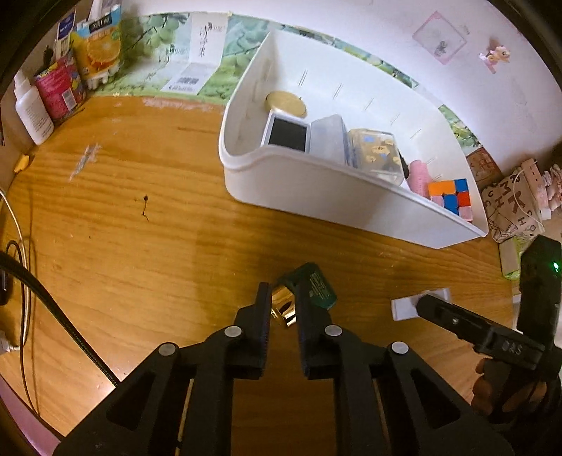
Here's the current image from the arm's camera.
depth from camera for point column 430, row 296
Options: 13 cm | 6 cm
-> 13 cm
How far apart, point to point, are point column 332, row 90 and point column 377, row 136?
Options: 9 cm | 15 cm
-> 15 cm
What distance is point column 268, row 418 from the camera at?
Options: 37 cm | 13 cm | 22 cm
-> 13 cm
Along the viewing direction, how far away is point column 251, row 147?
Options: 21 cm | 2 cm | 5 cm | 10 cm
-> 21 cm
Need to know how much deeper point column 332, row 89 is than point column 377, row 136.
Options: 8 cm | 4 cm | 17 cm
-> 8 cm
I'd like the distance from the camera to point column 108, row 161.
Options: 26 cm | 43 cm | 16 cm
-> 16 cm
